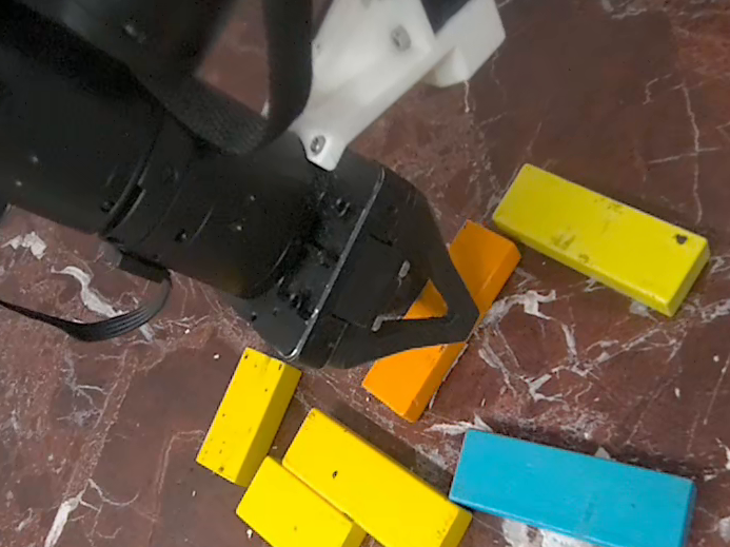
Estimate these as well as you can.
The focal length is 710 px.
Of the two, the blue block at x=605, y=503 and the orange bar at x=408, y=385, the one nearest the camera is the blue block.
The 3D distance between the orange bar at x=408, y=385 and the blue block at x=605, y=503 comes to 99 millimeters.
